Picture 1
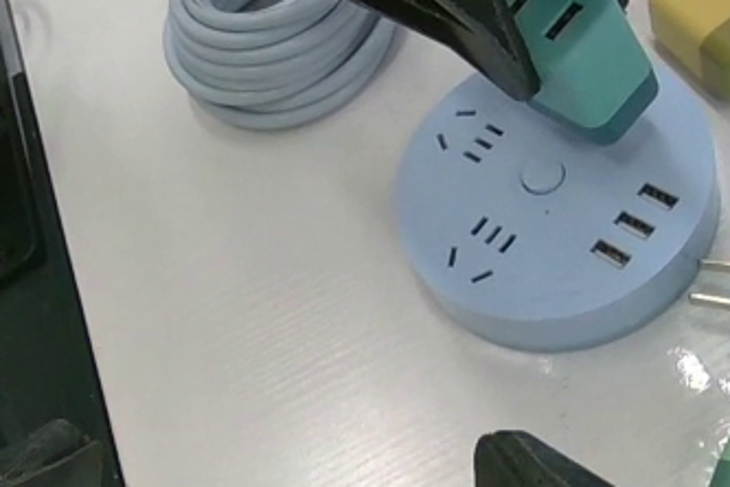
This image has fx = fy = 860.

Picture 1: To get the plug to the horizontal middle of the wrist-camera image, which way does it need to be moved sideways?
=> left
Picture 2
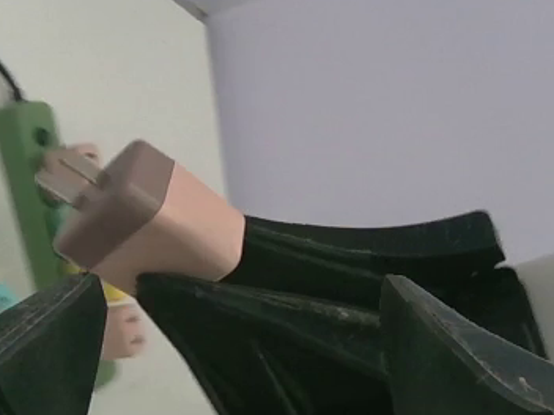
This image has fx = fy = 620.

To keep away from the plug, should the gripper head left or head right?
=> right
